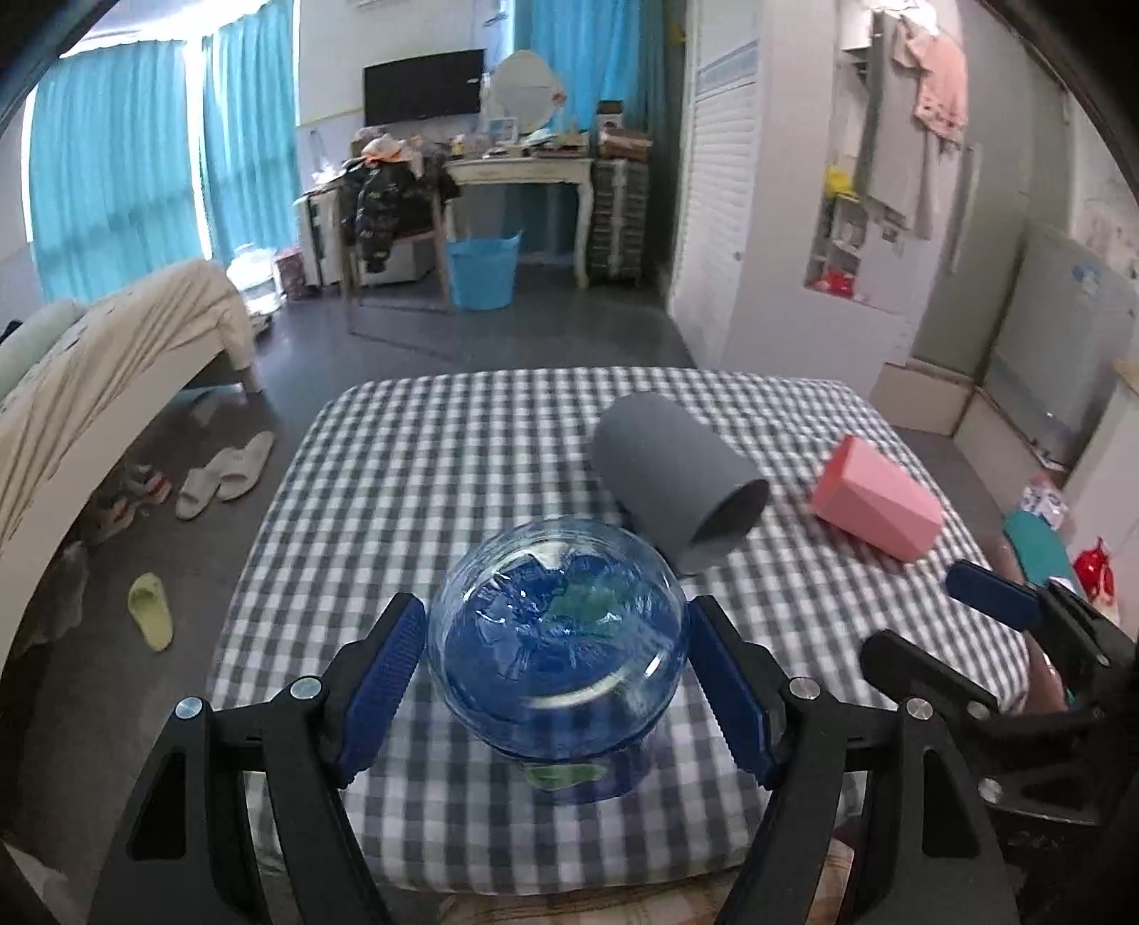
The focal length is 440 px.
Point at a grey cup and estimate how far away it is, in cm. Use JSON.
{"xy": [694, 496], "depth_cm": 21.0}
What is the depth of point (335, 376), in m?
1.456
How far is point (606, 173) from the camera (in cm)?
172.8
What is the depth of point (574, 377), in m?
0.402
